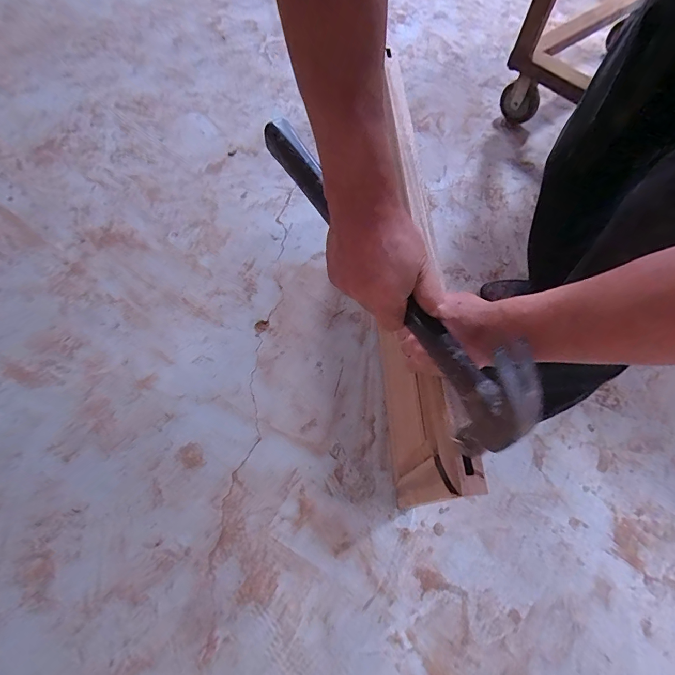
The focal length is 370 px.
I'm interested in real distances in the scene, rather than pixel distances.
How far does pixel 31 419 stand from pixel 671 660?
1.161 m

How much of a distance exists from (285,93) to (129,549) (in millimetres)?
1261

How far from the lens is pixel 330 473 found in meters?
0.691

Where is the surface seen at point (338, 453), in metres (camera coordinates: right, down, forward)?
(0.001, 0.220, 0.707)

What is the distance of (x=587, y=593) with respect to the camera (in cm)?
60.3

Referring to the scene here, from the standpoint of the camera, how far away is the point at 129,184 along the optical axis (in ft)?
3.348

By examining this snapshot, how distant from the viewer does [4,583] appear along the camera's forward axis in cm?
59.9

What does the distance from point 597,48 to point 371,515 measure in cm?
167.0

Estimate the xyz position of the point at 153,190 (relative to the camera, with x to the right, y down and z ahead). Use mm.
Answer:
(-506, -405, 1023)

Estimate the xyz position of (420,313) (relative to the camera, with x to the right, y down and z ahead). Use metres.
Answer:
(0.073, -0.021, 0.325)

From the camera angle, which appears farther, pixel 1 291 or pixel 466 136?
pixel 466 136

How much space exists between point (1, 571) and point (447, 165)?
130.9 centimetres

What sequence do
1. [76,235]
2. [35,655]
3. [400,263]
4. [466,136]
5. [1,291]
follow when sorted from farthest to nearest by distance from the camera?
[466,136]
[76,235]
[1,291]
[35,655]
[400,263]

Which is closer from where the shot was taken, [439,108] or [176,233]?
[176,233]

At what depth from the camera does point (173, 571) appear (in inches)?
24.09

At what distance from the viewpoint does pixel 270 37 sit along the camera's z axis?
4.227 ft

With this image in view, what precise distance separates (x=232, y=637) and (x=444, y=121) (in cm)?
136.5

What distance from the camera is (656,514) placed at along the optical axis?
0.660 metres

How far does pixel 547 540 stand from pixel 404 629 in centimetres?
28.3

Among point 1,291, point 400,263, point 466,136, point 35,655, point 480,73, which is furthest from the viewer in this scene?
point 480,73

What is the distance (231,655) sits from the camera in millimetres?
565

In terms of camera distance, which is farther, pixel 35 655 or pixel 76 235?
pixel 76 235

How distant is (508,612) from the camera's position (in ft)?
1.952
